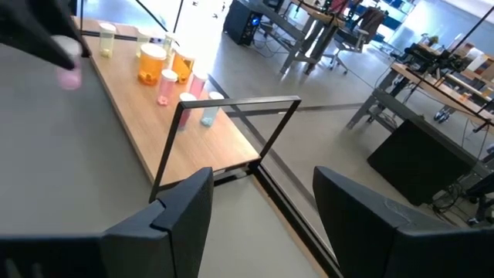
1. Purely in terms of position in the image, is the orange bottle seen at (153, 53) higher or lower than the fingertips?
higher
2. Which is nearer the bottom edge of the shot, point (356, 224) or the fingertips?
point (356, 224)
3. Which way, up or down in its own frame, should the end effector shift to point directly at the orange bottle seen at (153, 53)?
up
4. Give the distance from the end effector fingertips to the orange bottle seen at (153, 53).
around 41.2 cm
